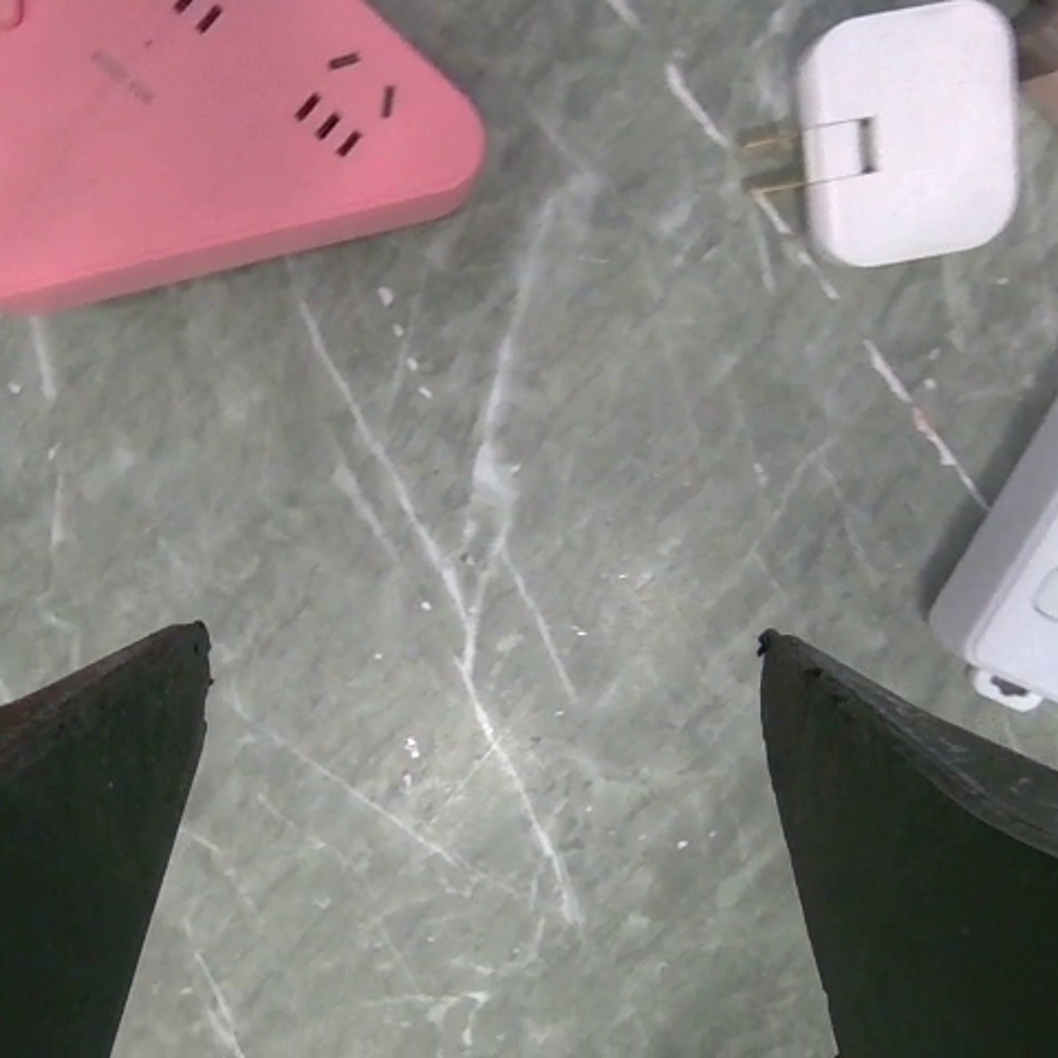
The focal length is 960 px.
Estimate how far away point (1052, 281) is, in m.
0.29
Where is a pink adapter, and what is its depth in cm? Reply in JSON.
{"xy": [175, 142], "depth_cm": 22.4}
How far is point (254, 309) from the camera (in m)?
0.27
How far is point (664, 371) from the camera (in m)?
0.29
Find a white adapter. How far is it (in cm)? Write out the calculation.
Pixel: (909, 71)
Edge pixels: (803, 141), (1014, 125)
Size in the image = sqrt((1014 - 803)^2 + (141 - 125)^2) = 212 px
True size ≈ 5.8 cm
Distance from the camera = focal length * true size / size in the image = 960 * 5.8 / 212 = 26.3 cm
